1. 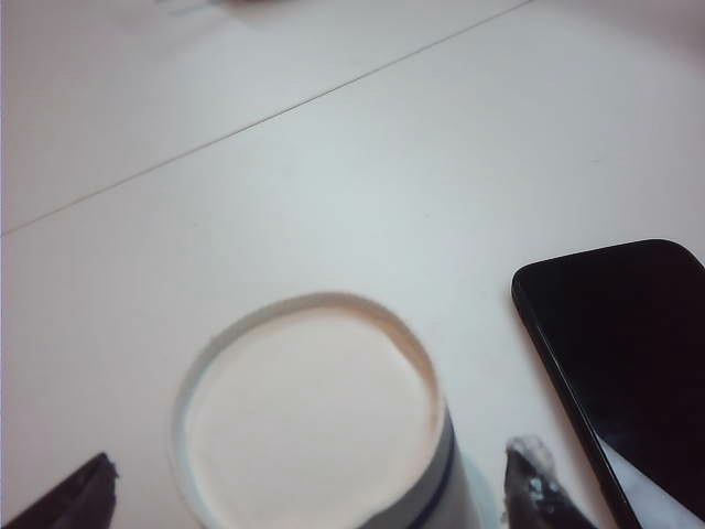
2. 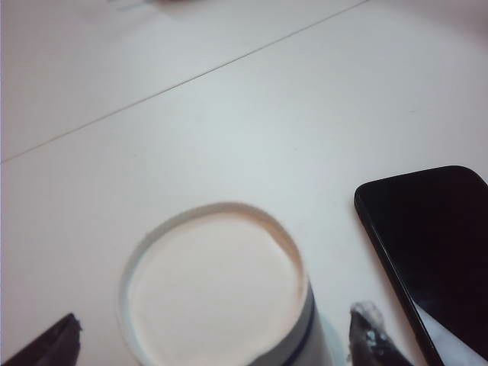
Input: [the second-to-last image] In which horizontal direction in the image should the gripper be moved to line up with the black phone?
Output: right
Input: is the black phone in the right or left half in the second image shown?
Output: right
